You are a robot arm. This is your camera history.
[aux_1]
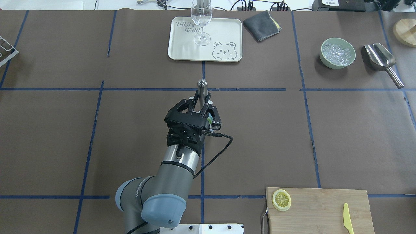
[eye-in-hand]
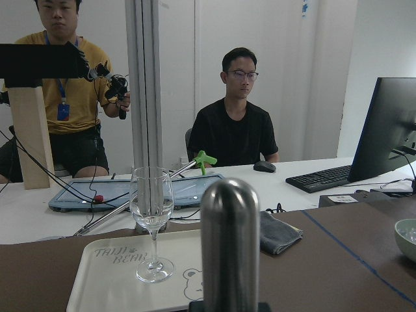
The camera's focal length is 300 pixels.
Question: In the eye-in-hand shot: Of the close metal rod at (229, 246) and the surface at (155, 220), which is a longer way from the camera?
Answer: the surface at (155, 220)

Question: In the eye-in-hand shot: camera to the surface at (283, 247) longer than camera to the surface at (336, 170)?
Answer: no

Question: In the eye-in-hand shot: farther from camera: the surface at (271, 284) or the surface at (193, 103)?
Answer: the surface at (193, 103)

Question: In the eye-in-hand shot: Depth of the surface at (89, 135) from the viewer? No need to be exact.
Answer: 164 centimetres

